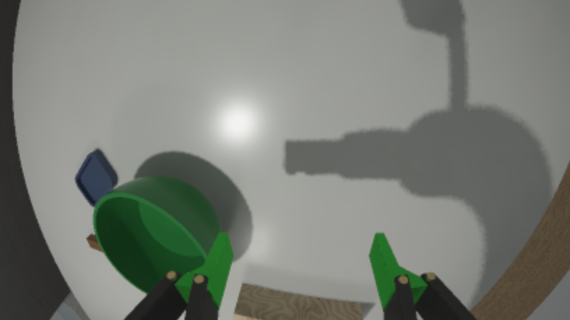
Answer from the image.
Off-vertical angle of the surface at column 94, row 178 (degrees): 89
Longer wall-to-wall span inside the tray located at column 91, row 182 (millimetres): 70
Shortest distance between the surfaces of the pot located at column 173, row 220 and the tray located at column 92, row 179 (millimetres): 27
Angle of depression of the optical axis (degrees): 69
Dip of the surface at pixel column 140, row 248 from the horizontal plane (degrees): 73
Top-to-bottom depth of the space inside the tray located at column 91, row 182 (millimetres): 8
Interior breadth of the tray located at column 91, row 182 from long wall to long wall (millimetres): 44
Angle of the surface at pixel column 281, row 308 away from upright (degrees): 0
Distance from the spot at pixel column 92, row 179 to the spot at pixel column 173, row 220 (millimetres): 186
